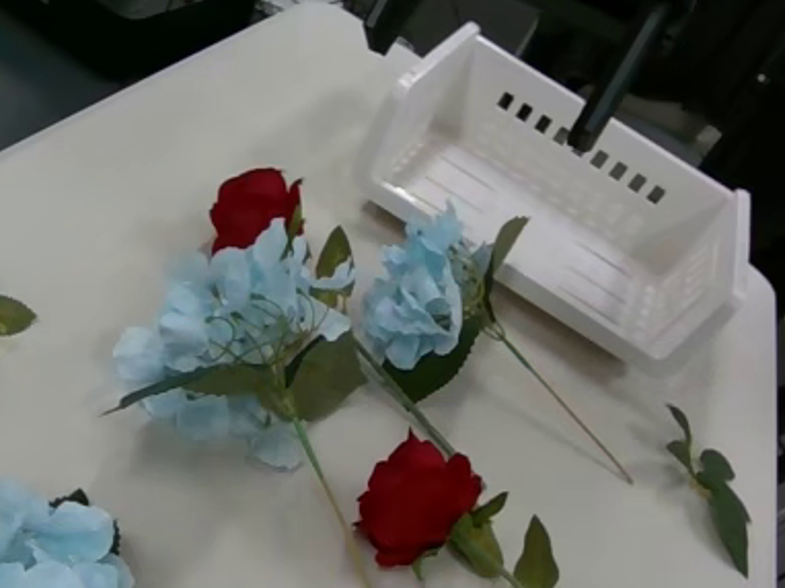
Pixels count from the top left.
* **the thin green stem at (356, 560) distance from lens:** 20.5 inches
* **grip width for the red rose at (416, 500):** 2.4 inches
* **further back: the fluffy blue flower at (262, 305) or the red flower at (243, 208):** the red flower
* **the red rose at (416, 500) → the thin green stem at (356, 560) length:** 2.4 inches
